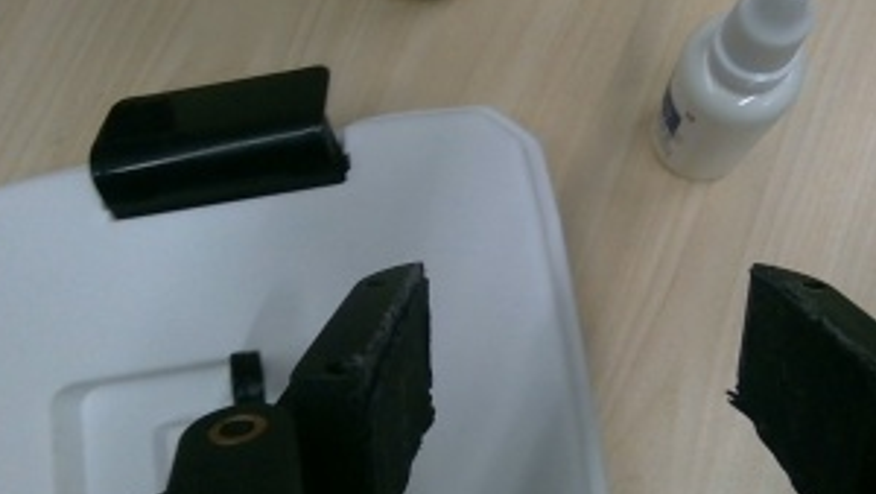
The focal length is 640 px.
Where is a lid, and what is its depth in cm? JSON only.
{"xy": [100, 299], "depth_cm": 17.4}
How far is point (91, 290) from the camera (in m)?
0.175
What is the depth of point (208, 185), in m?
0.176
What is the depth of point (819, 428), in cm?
8.2
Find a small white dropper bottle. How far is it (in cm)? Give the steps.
Position in the image: (728, 86)
Opposite edges: (700, 29), (782, 112)
Apparent size = √((782 − 700)² + (112 − 29)²) = 117 px
Real size ≈ 2.8 cm
Depth = focal length × real size ÷ apparent size = 640 × 2.8 ÷ 117 = 15.3 cm
